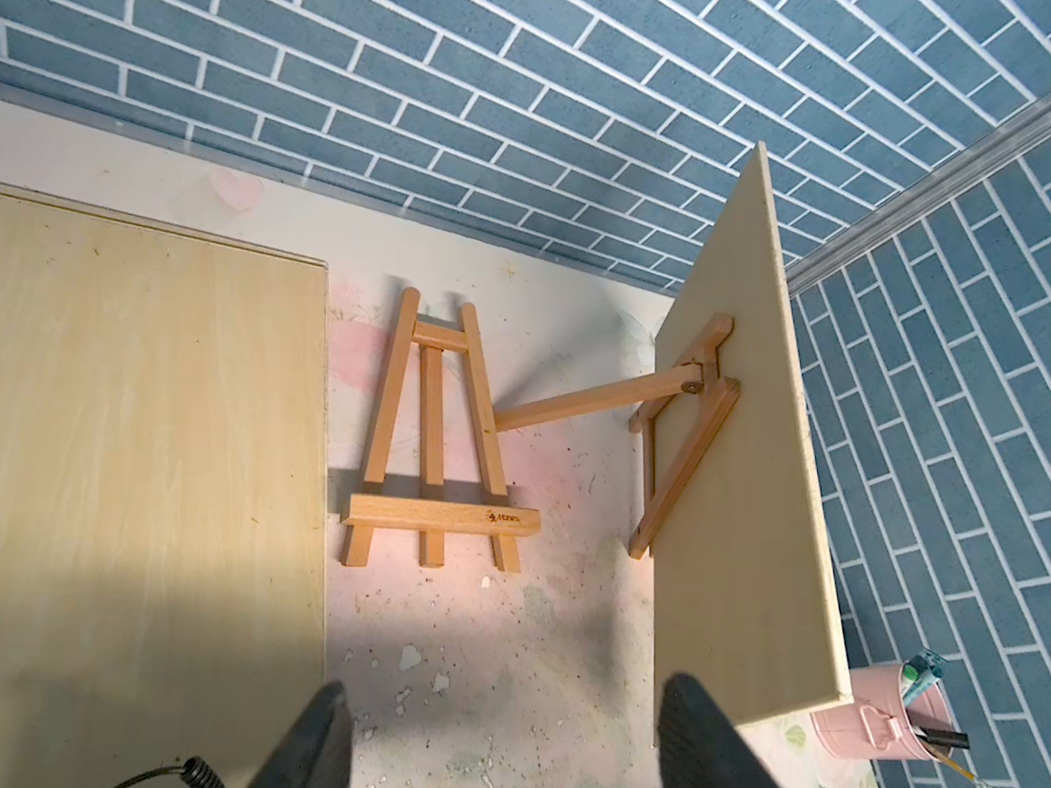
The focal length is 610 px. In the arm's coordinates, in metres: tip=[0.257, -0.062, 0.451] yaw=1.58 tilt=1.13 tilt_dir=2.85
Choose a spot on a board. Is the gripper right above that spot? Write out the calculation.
Board: pixel (64, 624)
Spot straight below the gripper: (158, 748)
Gap right in the picture ≈ -0.075 m
Gap up in the picture ≈ 0.066 m
Picture right, in the arm's axes = (cos(yaw), sin(yaw)) = (cos(1.58), sin(1.58)) = (-0.009, 1.000)
Picture up, in the arm's axes = (-sin(yaw), cos(yaw)) = (-1.000, -0.009)
Move = gap right × picture right + gap up × picture up = -0.075 × (-0.009, 1.000) + 0.066 × (-1.000, -0.009) = (-0.065, -0.076) m
Target = tip + move = (0.257, -0.062) + (-0.065, -0.076) = (0.192, -0.138) m
Length of the move = √((-0.065)² + (-0.076)²) = 0.100 m
Lined up (within 0.02 m)? 0.100 ≥ 0.02, so no
